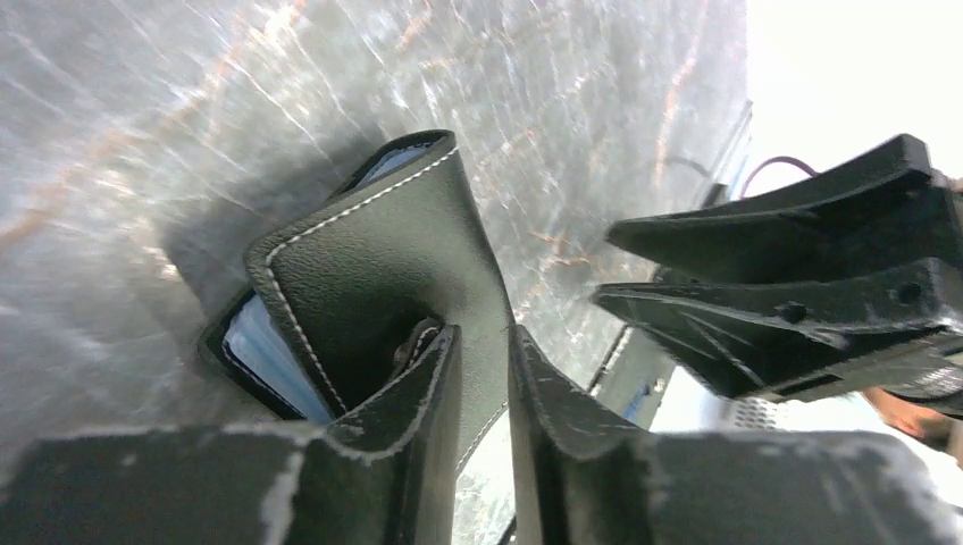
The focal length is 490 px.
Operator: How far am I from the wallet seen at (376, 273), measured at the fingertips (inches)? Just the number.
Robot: 1.8
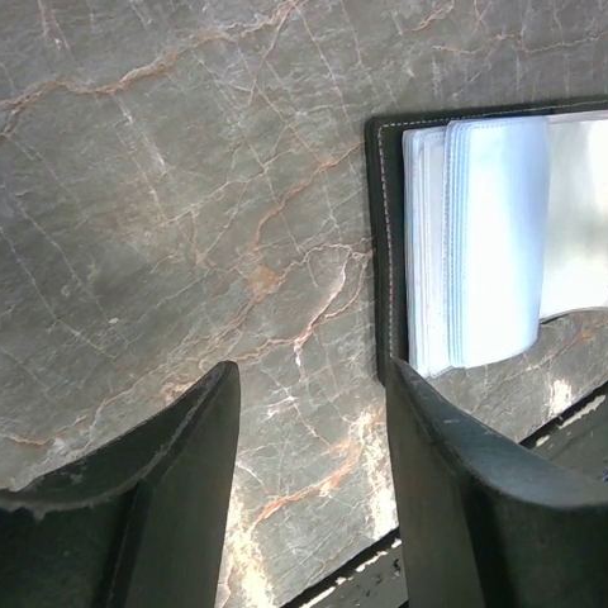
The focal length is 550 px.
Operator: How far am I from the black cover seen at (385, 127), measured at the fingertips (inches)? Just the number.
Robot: 3.6
